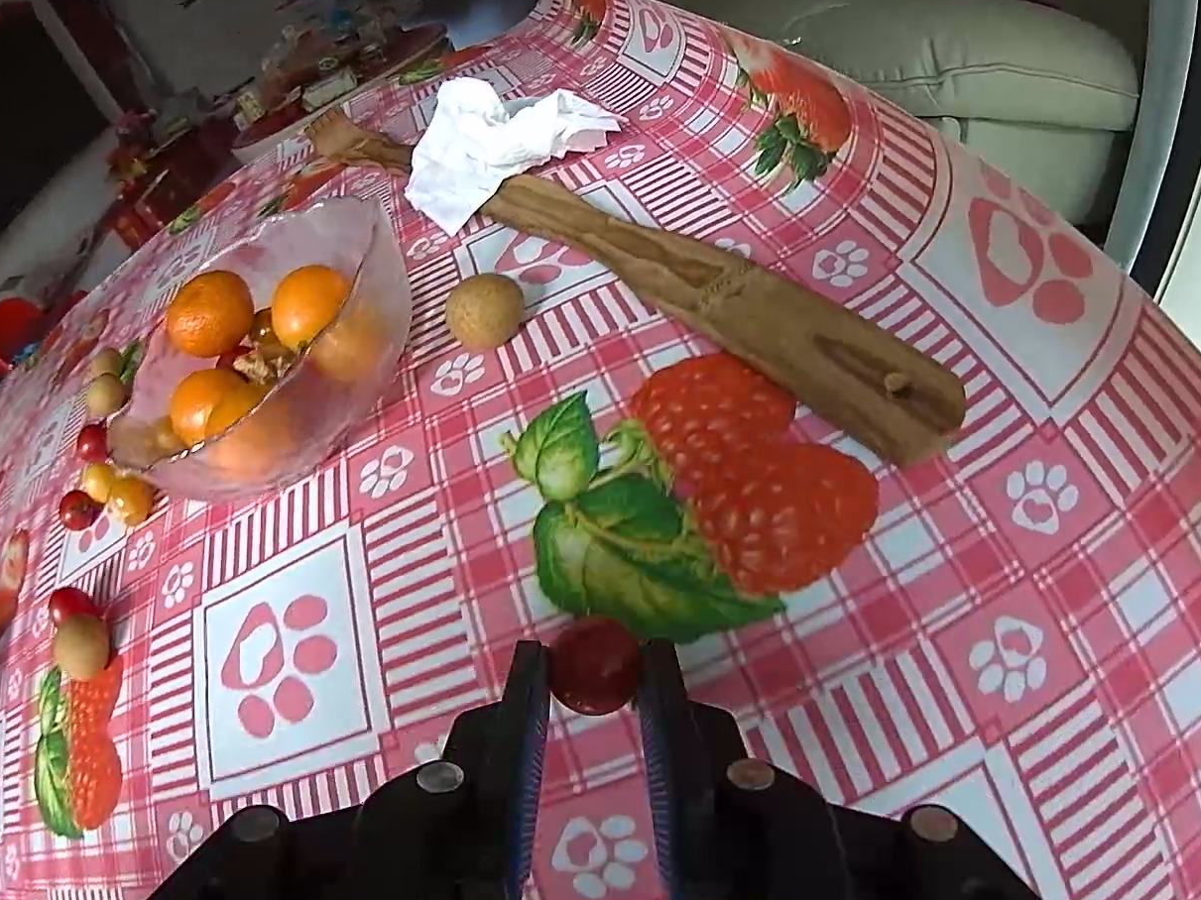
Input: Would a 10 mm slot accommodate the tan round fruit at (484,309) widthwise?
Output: no
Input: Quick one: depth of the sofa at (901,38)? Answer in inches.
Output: about 15.2 in
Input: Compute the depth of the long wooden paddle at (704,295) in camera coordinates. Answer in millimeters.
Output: about 170 mm
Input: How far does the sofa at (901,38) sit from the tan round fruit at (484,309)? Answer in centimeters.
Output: about 54.0 cm
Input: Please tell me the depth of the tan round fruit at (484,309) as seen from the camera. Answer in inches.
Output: about 7.2 in
